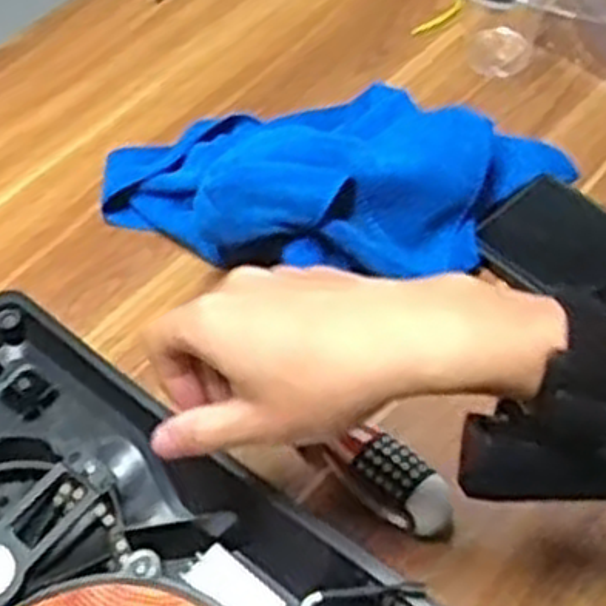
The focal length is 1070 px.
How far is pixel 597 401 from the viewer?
1.304ft

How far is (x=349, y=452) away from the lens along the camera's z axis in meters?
0.55

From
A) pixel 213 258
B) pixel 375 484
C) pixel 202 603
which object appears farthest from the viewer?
pixel 213 258

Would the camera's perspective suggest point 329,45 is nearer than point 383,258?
No

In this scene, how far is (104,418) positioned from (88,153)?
23.3cm

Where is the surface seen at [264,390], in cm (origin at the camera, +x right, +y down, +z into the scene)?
(-1.5, 3.4, 42.9)

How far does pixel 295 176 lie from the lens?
598 mm

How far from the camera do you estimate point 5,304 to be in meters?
0.59

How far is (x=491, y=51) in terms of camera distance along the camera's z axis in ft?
2.52

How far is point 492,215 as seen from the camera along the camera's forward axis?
0.64 m

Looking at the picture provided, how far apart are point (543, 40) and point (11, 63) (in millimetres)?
395

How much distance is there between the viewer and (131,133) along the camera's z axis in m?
0.74

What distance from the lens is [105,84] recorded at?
2.527 feet

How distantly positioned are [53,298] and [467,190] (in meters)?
0.26

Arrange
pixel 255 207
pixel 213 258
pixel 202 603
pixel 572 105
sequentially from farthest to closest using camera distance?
pixel 572 105
pixel 213 258
pixel 255 207
pixel 202 603

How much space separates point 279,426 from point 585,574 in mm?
195

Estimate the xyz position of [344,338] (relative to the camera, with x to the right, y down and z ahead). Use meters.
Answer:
(0.016, 0.013, 0.417)

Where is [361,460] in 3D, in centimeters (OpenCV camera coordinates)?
(3.0, 7.8, 54.6)

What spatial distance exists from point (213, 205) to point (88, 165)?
0.520 ft

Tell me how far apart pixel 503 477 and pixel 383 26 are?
0.44 meters

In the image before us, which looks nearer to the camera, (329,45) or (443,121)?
(443,121)

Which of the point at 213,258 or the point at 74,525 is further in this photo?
the point at 213,258

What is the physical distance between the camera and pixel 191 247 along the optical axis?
0.67 m
